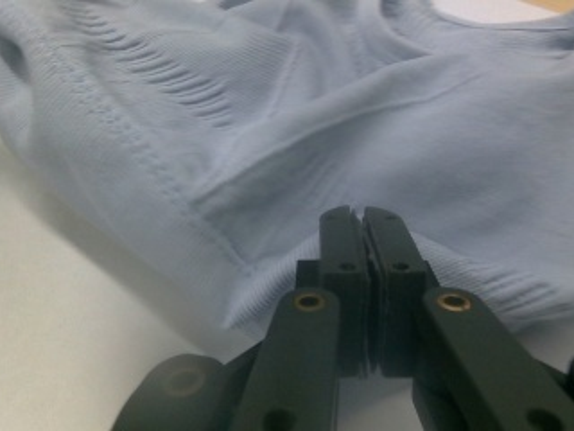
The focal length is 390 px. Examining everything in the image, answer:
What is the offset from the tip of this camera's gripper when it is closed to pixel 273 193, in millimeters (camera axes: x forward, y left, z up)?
(10, 23, 13)

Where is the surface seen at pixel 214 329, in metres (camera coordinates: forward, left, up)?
(0.147, 0.026, -0.042)

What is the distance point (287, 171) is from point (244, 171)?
1.9 centimetres

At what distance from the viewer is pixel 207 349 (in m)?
0.140

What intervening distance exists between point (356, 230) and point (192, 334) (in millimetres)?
82

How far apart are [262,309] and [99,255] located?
0.096m

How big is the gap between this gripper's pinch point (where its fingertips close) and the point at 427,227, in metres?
0.040

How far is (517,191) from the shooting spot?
13.8 centimetres

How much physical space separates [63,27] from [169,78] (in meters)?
0.035

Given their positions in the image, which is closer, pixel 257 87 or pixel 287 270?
pixel 287 270

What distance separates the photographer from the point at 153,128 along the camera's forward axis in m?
0.118

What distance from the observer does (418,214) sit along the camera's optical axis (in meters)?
0.137

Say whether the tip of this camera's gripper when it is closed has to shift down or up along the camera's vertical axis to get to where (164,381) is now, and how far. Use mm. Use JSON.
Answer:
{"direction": "down", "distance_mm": 18}

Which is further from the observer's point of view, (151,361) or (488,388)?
(151,361)

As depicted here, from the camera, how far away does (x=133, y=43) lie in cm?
14.9

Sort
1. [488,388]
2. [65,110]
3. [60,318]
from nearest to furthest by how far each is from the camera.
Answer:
1. [488,388]
2. [65,110]
3. [60,318]

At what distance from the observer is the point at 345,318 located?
0.256ft

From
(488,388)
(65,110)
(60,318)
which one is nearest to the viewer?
(488,388)

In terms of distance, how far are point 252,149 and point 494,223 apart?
8.9 cm

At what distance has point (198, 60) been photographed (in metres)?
0.155

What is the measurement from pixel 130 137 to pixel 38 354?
0.092 metres

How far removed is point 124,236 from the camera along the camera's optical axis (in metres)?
0.118

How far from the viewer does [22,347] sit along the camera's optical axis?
0.487ft

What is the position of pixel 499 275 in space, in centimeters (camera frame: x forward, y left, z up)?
(11.3, -6.5, -1.8)

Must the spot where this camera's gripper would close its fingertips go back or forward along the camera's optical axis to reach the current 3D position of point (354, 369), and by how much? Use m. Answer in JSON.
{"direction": "back", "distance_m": 0.031}

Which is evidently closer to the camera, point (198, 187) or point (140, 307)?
point (198, 187)

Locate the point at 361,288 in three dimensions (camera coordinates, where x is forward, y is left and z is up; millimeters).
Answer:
(78, -15, -15)
